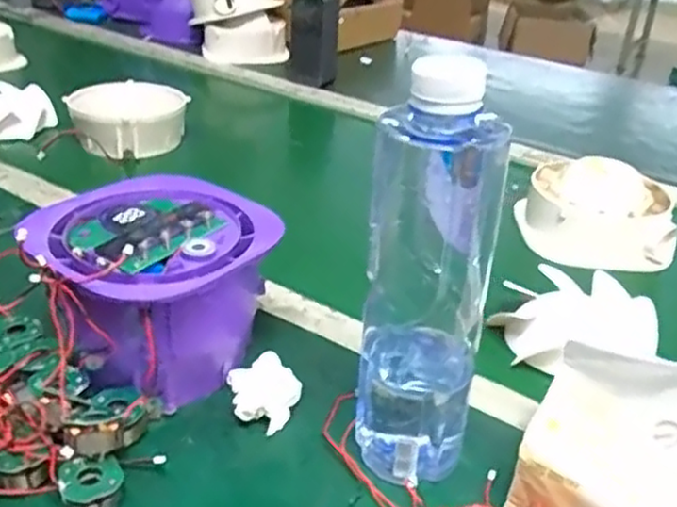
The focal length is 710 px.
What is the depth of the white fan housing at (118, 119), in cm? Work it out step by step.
Edge pixels: (62, 100), (191, 100)
Physical size ≈ 14.4 cm
Size in pixels = 191 − 62 = 129 px
Distance = focal length × physical size / size in pixels = 710 × 14.4 / 129 = 79.3 cm
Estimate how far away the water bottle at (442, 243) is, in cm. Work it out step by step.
Edge pixels: (450, 53), (415, 480)
Physical size ≈ 22.0 cm
Size in pixels = √((450 − 415)² + (480 − 53)²) = 428 px
Distance = focal length × physical size / size in pixels = 710 × 22.0 / 428 = 36.5 cm
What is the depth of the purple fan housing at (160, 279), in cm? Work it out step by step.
Edge pixels: (14, 233), (284, 233)
Physical size ≈ 17.5 cm
Size in pixels = 284 − 14 = 270 px
Distance = focal length × physical size / size in pixels = 710 × 17.5 / 270 = 46.0 cm
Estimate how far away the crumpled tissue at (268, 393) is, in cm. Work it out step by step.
Edge pixels: (234, 369), (281, 429)
Physical size ≈ 4.8 cm
Size in pixels = √((281 − 234)² + (429 − 369)²) = 76 px
Distance = focal length × physical size / size in pixels = 710 × 4.8 / 76 = 44.8 cm
